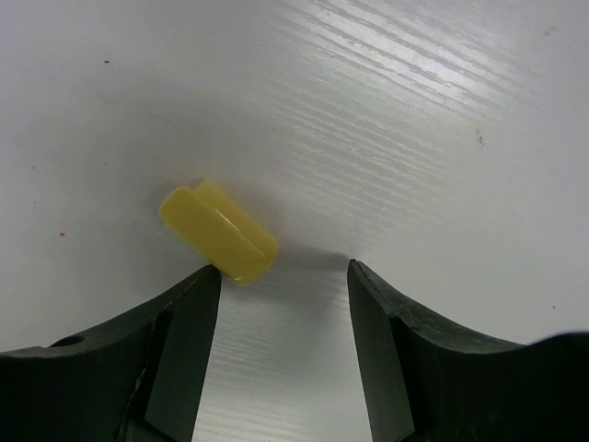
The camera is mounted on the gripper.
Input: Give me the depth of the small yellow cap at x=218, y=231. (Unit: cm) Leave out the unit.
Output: 13.5
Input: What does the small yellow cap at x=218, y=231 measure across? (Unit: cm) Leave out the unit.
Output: 2.3
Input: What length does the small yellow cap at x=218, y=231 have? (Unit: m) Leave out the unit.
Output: 0.045
